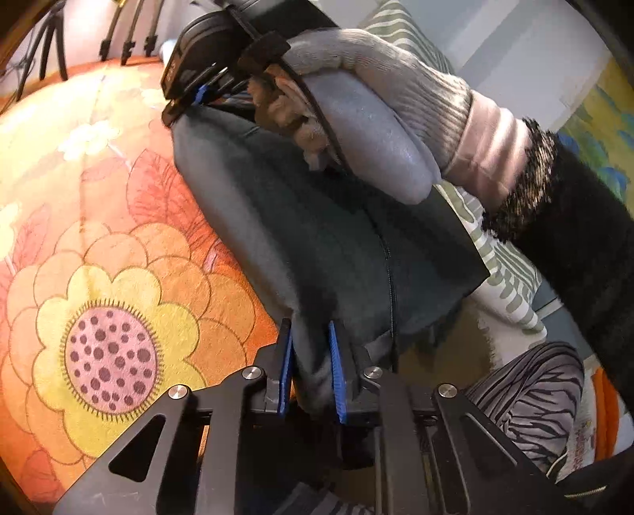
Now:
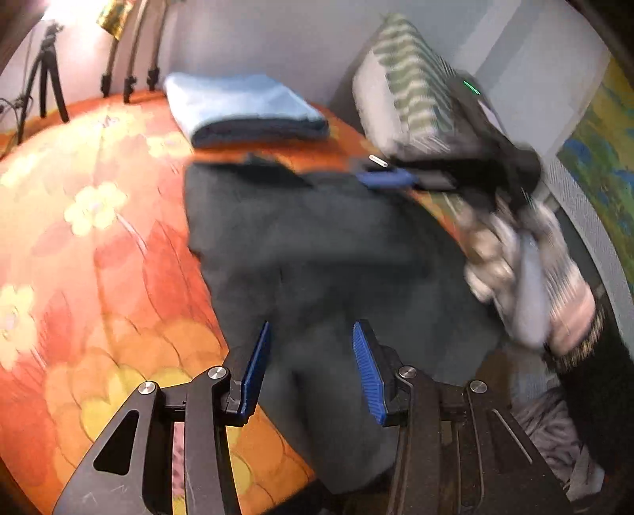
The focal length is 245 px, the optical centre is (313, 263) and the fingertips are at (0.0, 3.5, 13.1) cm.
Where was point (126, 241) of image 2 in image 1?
[114, 163]
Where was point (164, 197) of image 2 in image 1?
[154, 132]
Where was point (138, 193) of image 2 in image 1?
[129, 129]
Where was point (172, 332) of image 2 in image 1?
[145, 234]
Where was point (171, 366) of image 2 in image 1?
[138, 266]
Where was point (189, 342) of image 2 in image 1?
[159, 243]
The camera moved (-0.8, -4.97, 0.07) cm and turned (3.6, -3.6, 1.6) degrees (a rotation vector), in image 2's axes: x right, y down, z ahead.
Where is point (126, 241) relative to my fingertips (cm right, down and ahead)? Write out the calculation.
Same point in image 1: (114, 163)
Lens distortion: too large to triangulate
Depth by eye ≈ 14.7 cm
Right of the camera ≈ -14.3 cm
Down from the camera ≈ -1.7 cm
From the fingertips = (right, down, depth) - fingertips = (-14.3, -1.7, 14.7) - (0.0, 3.5, 13.1) = (-14.3, -5.2, 1.6) cm
Would the fingertips close on that exact spot? no
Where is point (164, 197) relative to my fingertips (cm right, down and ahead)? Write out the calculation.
Same point in image 1: (154, 132)
Lens distortion: too large to triangulate
Depth by eye ≈ 18.8 cm
Right of the camera ≈ -13.6 cm
Down from the camera ≈ -6.0 cm
From the fingertips = (right, down, depth) - fingertips = (-13.6, -6.0, 18.8) - (0.0, 3.5, 13.1) = (-13.6, -9.5, 5.7) cm
Would the fingertips close on that exact spot? no
